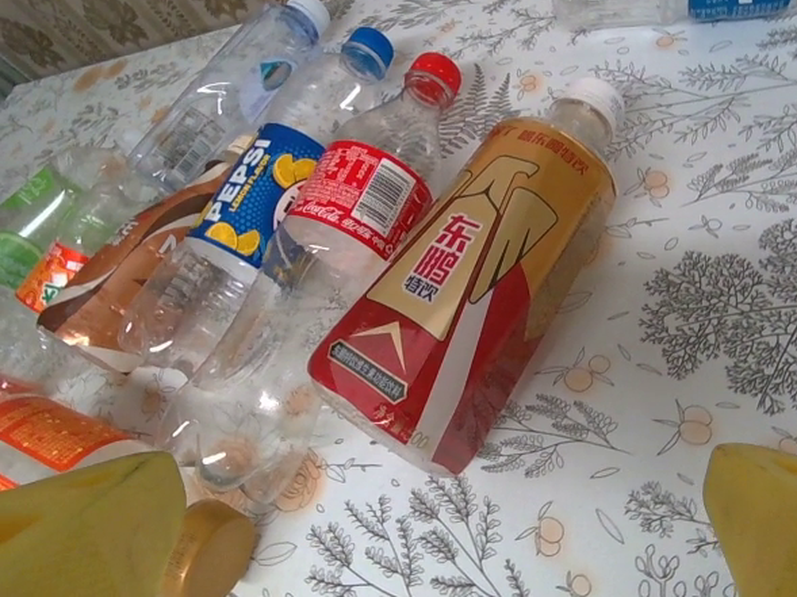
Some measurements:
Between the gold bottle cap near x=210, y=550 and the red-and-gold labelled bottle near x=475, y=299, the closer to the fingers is the red-and-gold labelled bottle.
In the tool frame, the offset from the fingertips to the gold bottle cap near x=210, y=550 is 90 millimetres to the left, 116 millimetres down and 72 millimetres forward.
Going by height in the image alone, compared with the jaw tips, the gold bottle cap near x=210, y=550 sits lower.
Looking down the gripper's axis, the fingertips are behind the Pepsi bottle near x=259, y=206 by 189 millimetres.
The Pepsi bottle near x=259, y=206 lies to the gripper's left.
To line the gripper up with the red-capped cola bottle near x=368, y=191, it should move 31 millimetres to the left and 2 millimetres up.
